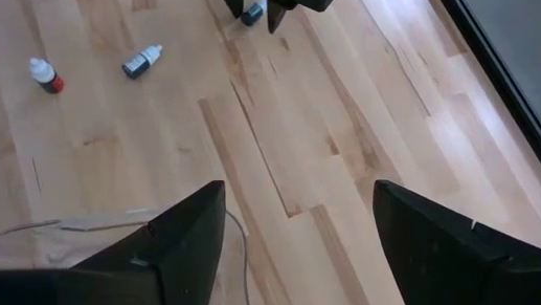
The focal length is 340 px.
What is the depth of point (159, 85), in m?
0.373
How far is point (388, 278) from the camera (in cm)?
36.0
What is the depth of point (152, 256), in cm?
6.1
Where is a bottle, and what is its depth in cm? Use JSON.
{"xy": [135, 67], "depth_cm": 35.6}
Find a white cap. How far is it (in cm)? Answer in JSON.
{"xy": [42, 72], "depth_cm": 31.4}
